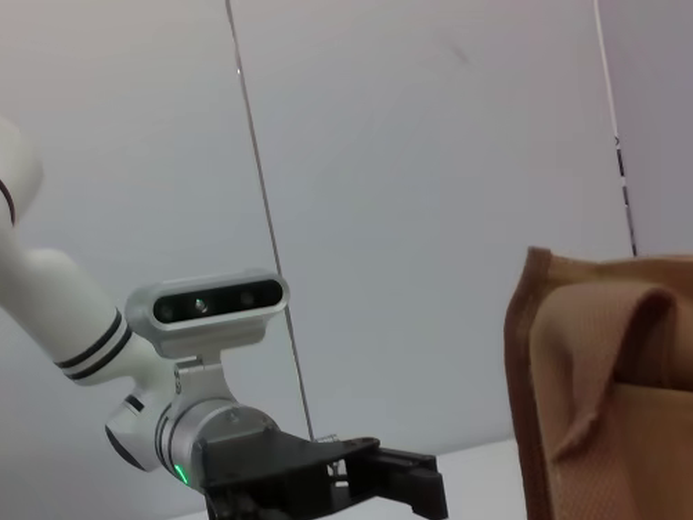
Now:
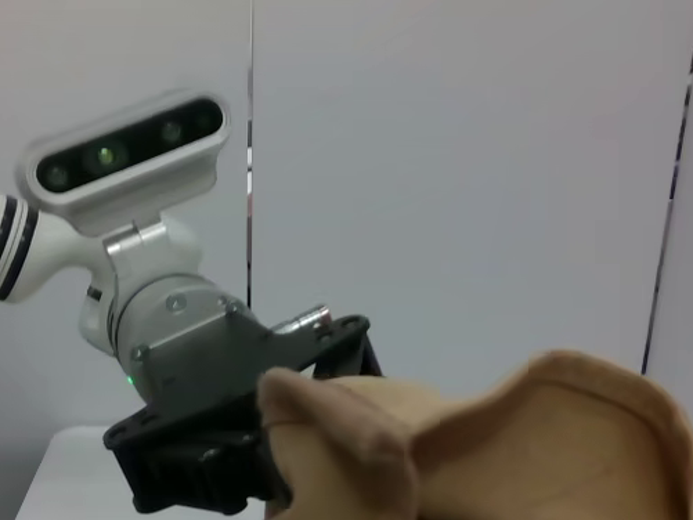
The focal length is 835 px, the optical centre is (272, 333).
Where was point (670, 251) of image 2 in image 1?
[641, 248]
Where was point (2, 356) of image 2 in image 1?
[88, 464]
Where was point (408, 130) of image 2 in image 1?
[400, 194]
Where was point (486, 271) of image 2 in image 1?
[495, 299]
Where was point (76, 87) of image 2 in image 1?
[119, 214]
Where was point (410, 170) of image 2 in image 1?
[409, 226]
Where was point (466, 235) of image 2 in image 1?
[470, 271]
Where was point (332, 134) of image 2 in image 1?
[338, 210]
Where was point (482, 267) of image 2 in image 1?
[490, 296]
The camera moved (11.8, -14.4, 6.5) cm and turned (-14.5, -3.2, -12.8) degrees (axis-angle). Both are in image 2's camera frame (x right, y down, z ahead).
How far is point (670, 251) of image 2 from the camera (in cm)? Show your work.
Same point in image 1: (641, 248)
Lens distortion: small
Corrected for the turn = (641, 248) rotated by (14.5, 3.2, 12.8) degrees = (753, 119)
Disparity in y = 119 - 251 = -132 px
Pixels from centre = 119 - 333 = -214 px
Depth = (focal length * move down - pixels from centre * move ahead) / disparity = (835 * (-14.4) - (-214) * 6.5) / (-132) = (-12024 - (-1391)) / (-132) = -10633 / (-132) = 80.6 cm
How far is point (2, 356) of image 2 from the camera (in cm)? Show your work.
Same point in image 1: (88, 464)
Lens distortion: small
Corrected for the turn = (88, 464) rotated by (14.5, 3.2, 12.8) degrees = (136, 214)
Disparity in y = 214 - 356 = -142 px
Pixels from centre = 214 - 333 = -119 px
Depth = (focal length * move down - pixels from centre * move ahead) / disparity = (835 * (-14.4) - (-119) * 6.5) / (-142) = (-12024 - (-773.5)) / (-142) = -11250.5 / (-142) = 79.2 cm
